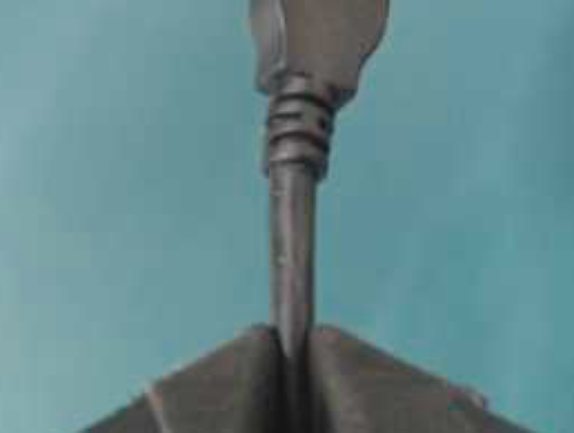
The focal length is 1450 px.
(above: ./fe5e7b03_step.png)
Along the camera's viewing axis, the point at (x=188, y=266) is twenty-four centimetres out.
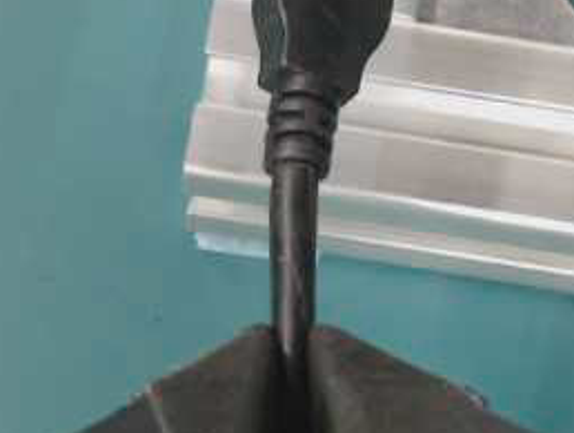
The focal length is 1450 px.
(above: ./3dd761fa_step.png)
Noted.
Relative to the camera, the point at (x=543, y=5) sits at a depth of twenty-three centimetres.
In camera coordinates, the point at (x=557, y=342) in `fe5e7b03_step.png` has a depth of twenty-three centimetres.
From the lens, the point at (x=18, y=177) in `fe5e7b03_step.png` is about twenty-four centimetres away.
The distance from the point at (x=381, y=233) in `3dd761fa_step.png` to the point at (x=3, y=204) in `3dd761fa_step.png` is six centimetres.
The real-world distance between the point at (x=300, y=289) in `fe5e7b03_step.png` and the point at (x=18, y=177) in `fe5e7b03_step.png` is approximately eleven centimetres.
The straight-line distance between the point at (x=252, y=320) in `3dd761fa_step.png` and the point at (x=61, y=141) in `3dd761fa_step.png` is five centimetres.
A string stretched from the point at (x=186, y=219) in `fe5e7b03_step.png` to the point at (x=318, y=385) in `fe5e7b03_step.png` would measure eleven centimetres.
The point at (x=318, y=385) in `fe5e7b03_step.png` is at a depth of thirteen centimetres.
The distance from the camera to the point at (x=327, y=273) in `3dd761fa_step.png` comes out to twenty-four centimetres.
